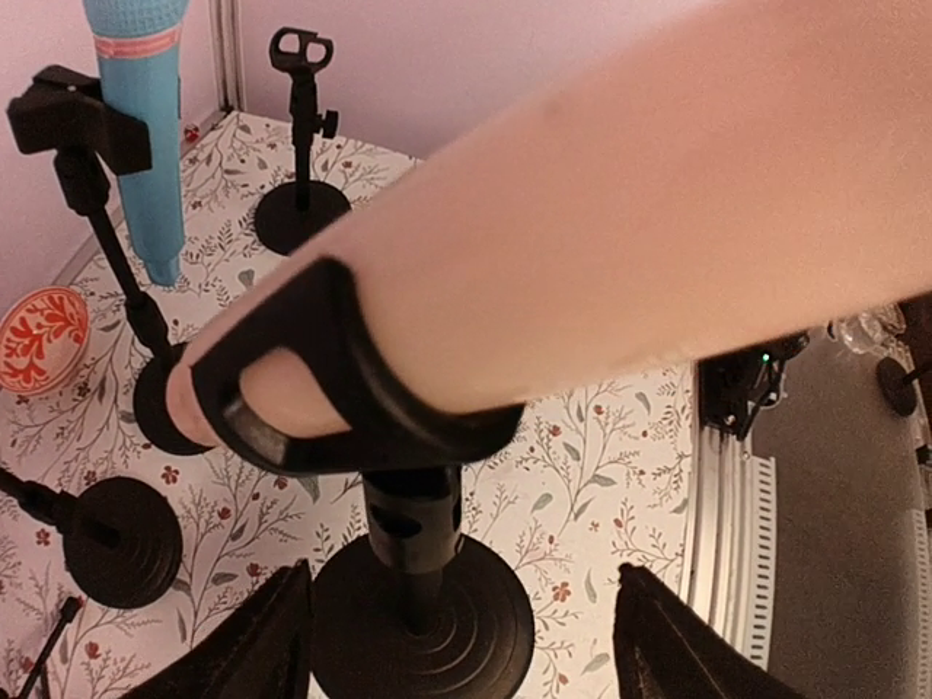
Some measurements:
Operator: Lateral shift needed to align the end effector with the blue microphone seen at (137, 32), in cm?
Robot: 11.3cm left
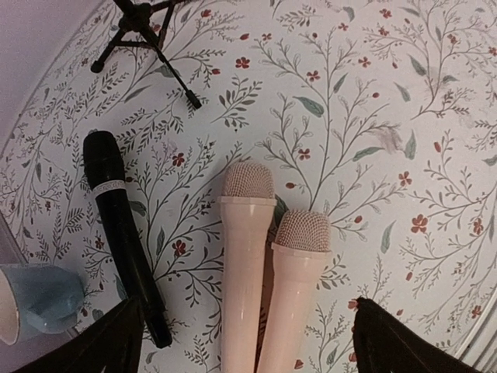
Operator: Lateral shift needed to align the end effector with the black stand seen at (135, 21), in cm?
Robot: 11.8cm left
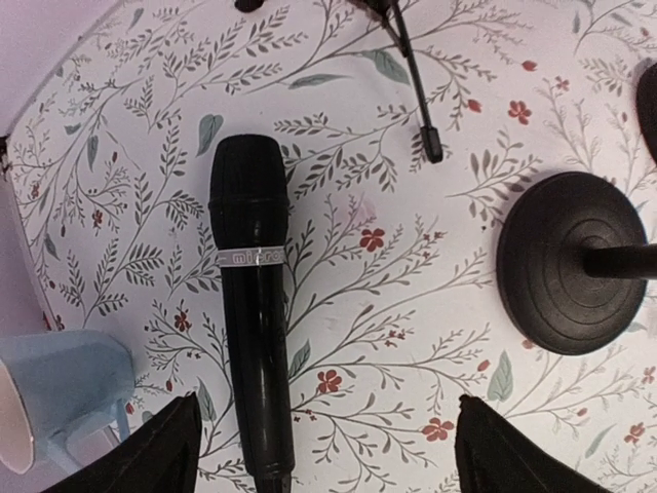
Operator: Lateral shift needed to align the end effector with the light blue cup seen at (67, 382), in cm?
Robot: 14.9cm left
